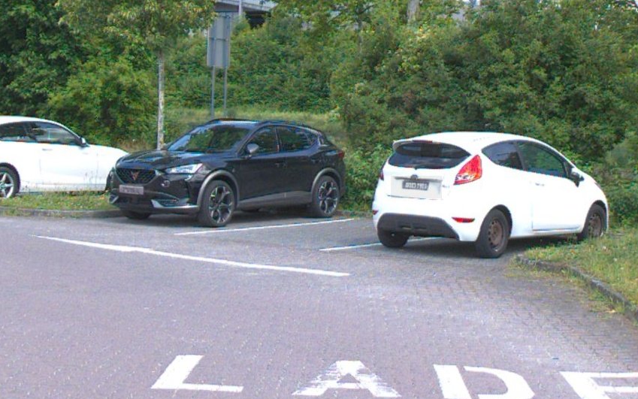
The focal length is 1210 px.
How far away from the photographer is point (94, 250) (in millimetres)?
14076

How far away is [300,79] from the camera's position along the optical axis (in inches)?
3014

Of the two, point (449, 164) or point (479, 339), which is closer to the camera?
point (479, 339)

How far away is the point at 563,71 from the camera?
24.1m

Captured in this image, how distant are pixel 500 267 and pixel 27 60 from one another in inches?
850

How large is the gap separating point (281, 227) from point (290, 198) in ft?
4.27

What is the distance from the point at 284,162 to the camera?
18.8 metres

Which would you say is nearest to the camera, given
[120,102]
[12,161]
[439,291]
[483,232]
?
[439,291]

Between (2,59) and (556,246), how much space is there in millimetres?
21143

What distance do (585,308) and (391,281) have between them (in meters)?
2.25

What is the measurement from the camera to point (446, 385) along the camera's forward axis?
7.18 meters

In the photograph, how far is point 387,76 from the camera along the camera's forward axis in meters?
26.5

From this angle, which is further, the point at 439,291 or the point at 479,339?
the point at 439,291

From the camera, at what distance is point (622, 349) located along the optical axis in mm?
8537

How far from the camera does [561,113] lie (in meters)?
24.3

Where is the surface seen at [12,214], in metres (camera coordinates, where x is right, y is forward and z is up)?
(-4.63, 18.42, -0.21)

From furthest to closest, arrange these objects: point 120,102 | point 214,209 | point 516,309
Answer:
point 120,102, point 214,209, point 516,309

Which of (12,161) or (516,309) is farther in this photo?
(12,161)

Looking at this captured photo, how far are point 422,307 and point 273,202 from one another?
344 inches

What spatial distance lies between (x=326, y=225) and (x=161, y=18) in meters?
5.11

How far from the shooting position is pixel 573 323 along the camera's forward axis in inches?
382

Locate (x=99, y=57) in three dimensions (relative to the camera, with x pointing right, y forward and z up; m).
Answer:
(-5.84, 32.14, 3.60)

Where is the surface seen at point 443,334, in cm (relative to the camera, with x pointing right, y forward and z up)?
(92, 906, -94)
